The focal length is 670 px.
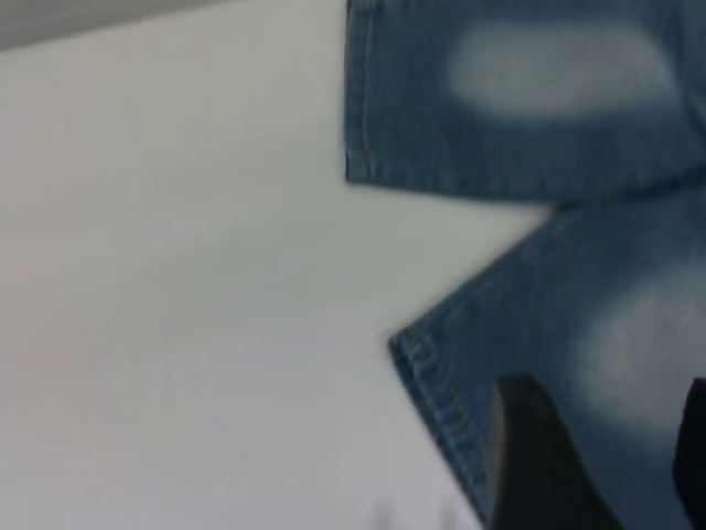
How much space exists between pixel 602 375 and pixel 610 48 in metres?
0.265

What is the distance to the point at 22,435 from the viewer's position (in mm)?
439

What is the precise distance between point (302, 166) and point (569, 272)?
0.205m

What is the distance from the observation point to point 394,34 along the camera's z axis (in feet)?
1.776

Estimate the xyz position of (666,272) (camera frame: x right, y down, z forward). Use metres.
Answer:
(0.202, -0.001, 0.450)

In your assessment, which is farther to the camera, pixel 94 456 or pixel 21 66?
pixel 21 66

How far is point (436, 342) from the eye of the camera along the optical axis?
44.4 centimetres

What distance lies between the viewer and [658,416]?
41.7 centimetres

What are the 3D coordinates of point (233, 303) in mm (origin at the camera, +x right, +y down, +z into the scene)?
(-88, 20, 466)

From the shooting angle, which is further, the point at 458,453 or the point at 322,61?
the point at 322,61

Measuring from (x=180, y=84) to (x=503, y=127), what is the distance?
0.827 ft

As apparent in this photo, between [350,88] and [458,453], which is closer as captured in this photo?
[458,453]

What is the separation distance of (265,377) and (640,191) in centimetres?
28.6

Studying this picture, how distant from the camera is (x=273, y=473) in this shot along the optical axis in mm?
425

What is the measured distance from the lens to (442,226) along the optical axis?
48.2 cm

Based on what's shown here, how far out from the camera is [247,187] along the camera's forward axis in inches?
19.62

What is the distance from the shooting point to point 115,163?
508mm

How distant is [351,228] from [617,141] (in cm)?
20.0

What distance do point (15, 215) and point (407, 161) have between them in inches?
11.32

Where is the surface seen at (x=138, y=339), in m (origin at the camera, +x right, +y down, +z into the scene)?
(-0.150, 0.045, 0.459)

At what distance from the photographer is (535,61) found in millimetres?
530
